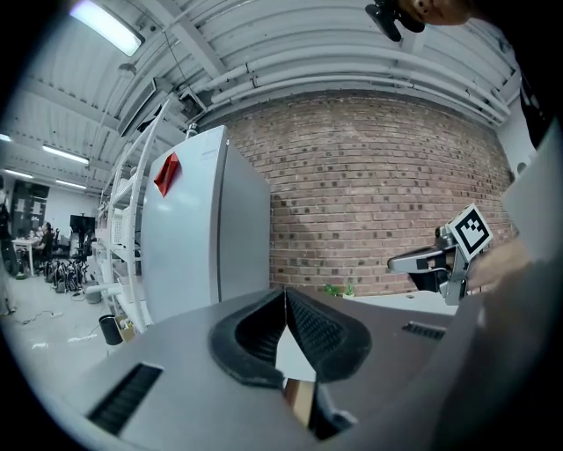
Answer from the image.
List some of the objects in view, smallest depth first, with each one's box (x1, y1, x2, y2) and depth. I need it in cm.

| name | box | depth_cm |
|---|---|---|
| white refrigerator | [141, 126, 270, 323] | 33.7 |
| red cloth | [154, 152, 180, 197] | 40.3 |
| green plant | [324, 284, 340, 296] | 72.1 |

